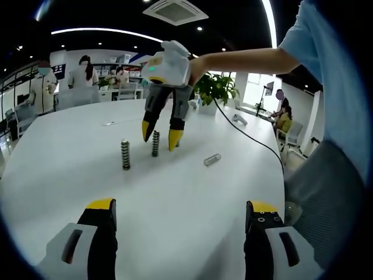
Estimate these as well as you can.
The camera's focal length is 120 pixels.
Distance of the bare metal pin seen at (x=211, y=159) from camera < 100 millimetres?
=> No
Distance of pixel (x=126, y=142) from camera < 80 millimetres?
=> No
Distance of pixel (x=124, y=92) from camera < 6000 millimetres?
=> Yes
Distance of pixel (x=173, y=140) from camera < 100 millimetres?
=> No
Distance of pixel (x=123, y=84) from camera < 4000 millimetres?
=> Yes
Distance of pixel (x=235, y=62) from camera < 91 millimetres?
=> No
